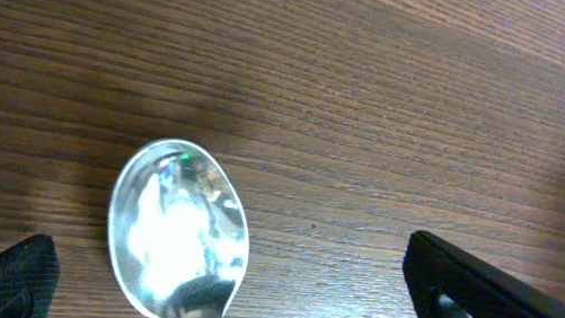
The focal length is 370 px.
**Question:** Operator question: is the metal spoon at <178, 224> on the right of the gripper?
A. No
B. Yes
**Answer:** A.

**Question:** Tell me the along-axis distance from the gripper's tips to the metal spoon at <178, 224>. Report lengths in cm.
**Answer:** 1.4 cm

